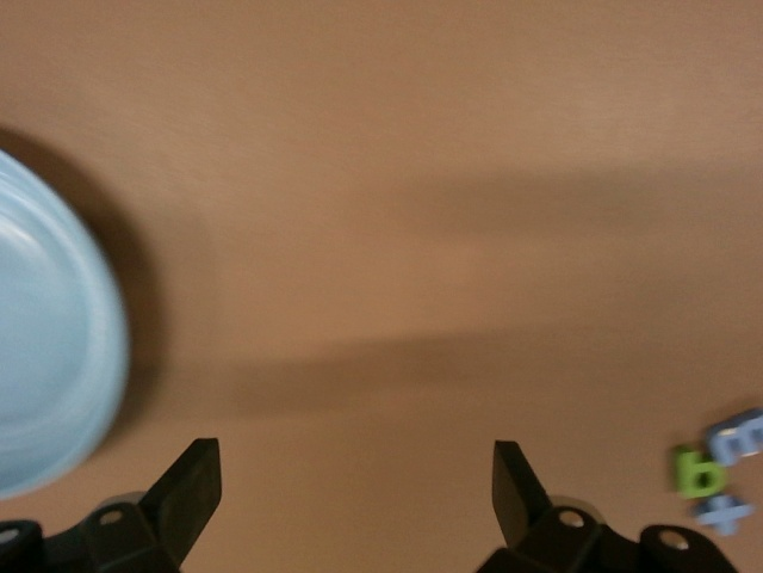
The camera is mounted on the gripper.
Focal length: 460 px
- Give the lateral move that would center the gripper on the blue plate seen at (62, 315). Tell me briefly.
- Roughly 161 millimetres to the left.
- If I wanted my jaws lined up with the blue plus-shaped letter seen at (721, 510), how far would I slide sideways? Tell me briefly.
- 214 millimetres to the right to line up with the blue plus-shaped letter seen at (721, 510).
- please estimate depth for the blue plus-shaped letter seen at (721, 510)
Tell me briefly.
- About 277 millimetres.
- Before grasping, in my camera's picture, do I need to go up or down to point straight at the blue plus-shaped letter seen at (721, 510)? Tell me briefly.
- Down, in the camera frame.
- Along the gripper's pointing direction, how far is the fingertip plane from the blue plate seen at (62, 315)? Tell me briefly.
- 82 millimetres along the approach axis.
- For pointing straight at the blue plate seen at (62, 315), is the needed shift up or down in the camera frame? Tell me briefly.
- Go up to aim at the blue plate seen at (62, 315).
